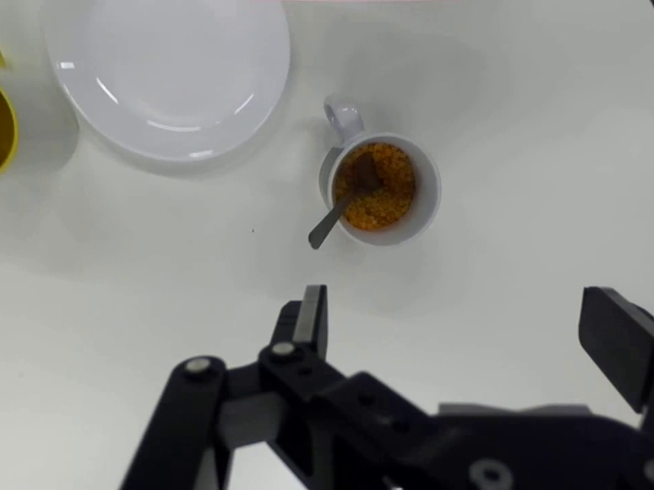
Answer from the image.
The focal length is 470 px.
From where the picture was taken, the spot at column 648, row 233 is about 489mm away.
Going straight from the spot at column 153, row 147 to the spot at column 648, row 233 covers 513mm.
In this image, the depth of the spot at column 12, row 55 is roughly 397mm.
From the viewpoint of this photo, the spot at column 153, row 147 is 412mm away.
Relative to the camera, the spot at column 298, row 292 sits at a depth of 465mm.
